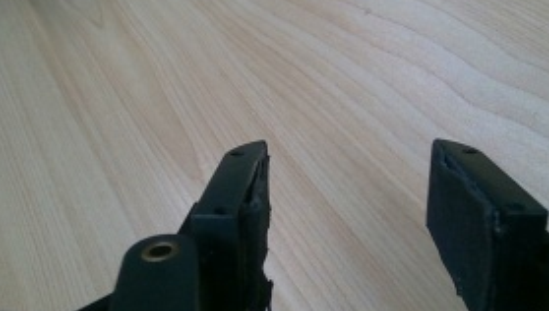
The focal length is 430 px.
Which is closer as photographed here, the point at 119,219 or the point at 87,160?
the point at 119,219

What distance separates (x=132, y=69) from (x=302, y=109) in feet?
0.364

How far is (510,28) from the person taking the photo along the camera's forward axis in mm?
171

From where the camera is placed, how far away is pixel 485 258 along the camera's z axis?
0.231ft

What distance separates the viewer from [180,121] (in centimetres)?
21.9

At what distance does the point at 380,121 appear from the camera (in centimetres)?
17.7

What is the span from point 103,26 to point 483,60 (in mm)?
225

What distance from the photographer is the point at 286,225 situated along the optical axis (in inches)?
6.87

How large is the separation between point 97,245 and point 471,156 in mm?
176

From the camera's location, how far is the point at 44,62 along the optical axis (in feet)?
0.933

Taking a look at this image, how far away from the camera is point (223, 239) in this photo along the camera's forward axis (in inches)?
2.90

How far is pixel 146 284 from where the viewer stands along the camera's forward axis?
6.4cm

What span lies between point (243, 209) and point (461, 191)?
4.2 cm

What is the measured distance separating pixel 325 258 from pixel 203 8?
162mm

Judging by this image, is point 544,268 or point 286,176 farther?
point 286,176

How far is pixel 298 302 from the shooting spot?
0.160 metres

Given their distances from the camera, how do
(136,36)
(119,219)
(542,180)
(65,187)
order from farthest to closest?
(136,36) > (65,187) > (119,219) > (542,180)

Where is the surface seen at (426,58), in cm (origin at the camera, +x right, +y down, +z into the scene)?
(6.6, -4.3, 18.0)

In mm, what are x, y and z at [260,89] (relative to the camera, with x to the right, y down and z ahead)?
(-6, -32, 208)

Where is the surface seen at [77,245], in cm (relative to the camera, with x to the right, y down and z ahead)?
(-9.2, 4.2, 21.2)

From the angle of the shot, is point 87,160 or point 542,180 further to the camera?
point 87,160

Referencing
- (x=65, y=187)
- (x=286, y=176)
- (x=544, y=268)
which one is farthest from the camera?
(x=65, y=187)

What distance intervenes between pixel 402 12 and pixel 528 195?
0.146m
